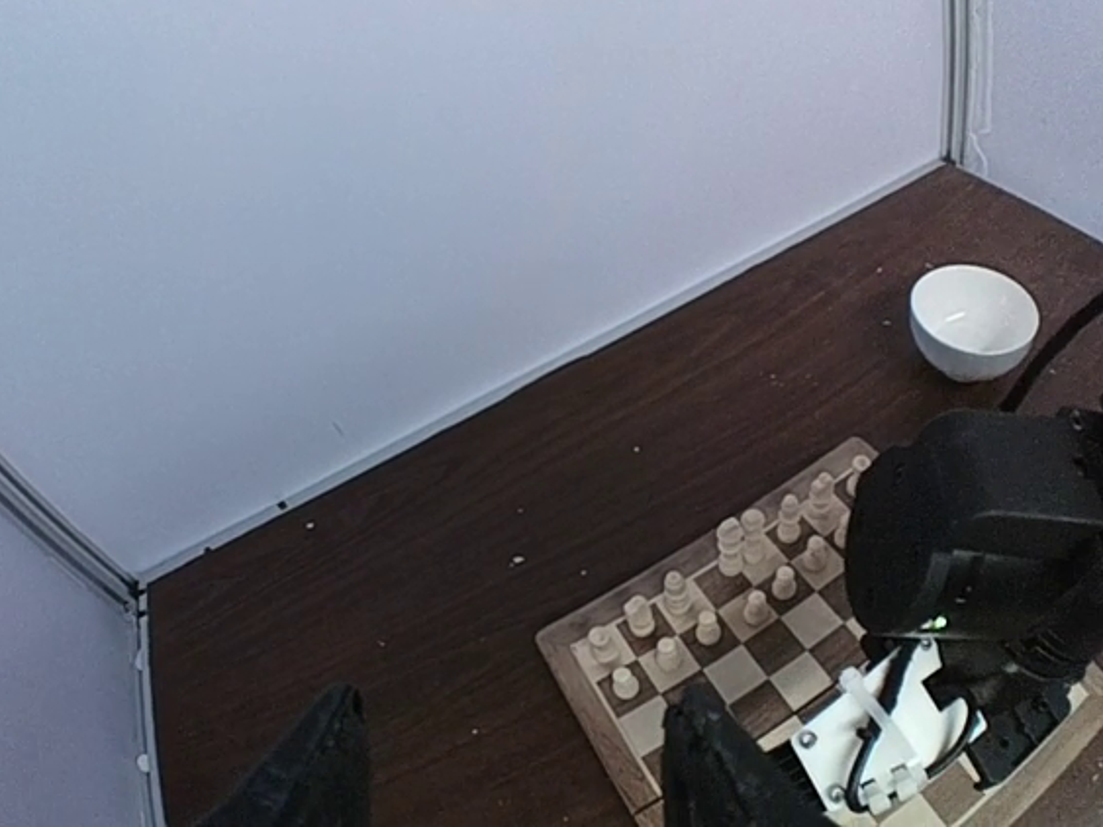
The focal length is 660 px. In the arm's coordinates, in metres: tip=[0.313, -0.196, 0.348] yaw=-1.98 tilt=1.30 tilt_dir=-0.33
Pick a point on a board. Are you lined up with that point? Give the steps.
Board: pixel (772, 671)
Going straight down, the gripper lands: below the image
Gap right in the image ≈ 0.079 m
Gap up in the image ≈ 0.122 m
Image right, in the arm's axes = (cos(yaw), sin(yaw)) = (cos(-1.98), sin(-1.98)) = (-0.398, -0.917)
Image up, in the arm's axes = (-sin(yaw), cos(yaw)) = (0.917, -0.398)
Move = gap right * image right + gap up * image up = 0.079 * (-0.398, -0.917) + 0.122 * (0.917, -0.398) = (0.080, -0.121) m
Goal = tip + move = (0.313, -0.196) + (0.080, -0.121) = (0.393, -0.317) m
Length of the move = sqrt(0.080^2 + (-0.121)^2) = 0.145 m
Lined up (within 0.02 m)? 0.145 >= 0.02, so no
